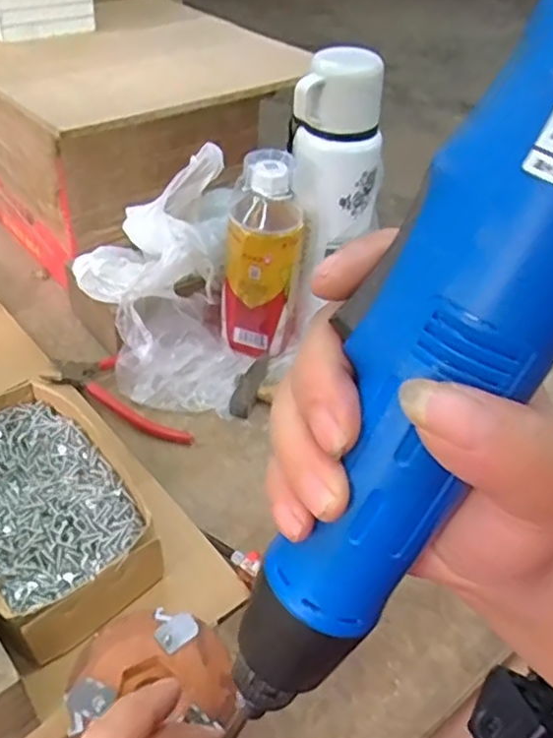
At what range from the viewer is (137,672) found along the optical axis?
317 millimetres

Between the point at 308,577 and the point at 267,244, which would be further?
the point at 267,244

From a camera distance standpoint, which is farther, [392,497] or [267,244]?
[267,244]

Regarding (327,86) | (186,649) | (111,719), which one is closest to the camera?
(111,719)

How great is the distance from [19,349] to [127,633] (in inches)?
13.55

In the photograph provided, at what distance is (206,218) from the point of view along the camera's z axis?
633mm

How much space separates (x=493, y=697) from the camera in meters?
0.277

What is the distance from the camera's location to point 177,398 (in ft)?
1.854

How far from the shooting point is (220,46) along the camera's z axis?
0.660m

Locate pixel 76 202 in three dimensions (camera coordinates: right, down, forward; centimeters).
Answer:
(-18.4, -15.3, 58.9)

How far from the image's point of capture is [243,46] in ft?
2.173

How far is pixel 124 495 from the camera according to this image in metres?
0.434

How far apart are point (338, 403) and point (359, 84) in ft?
1.354

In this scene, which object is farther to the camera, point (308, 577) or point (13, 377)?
point (13, 377)

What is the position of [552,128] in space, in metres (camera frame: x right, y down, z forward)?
(0.054, -0.047, 0.127)

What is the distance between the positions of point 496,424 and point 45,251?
636 mm

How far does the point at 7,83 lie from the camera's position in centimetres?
56.3

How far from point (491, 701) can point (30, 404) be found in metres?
0.367

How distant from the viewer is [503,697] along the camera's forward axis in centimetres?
27.4

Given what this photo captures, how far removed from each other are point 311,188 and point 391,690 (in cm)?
38.4

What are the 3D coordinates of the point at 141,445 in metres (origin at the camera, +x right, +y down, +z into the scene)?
(-0.111, 0.062, 0.530)

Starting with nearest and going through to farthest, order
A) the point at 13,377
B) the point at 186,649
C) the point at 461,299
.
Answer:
the point at 461,299, the point at 186,649, the point at 13,377

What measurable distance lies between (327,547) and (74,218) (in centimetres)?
50.1
